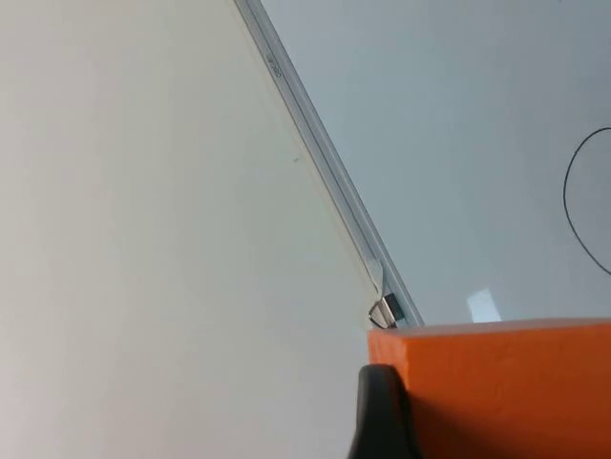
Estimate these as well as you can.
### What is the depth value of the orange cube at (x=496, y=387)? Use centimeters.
Depth: 10.5 cm.

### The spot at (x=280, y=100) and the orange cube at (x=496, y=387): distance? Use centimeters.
About 38.0 cm, straight-line.

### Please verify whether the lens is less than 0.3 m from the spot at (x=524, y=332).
yes

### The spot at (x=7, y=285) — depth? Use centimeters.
Approximately 40.0 cm.

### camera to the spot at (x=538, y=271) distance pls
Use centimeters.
40.5 cm or so.

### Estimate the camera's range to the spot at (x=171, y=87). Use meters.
It's about 0.461 m away.

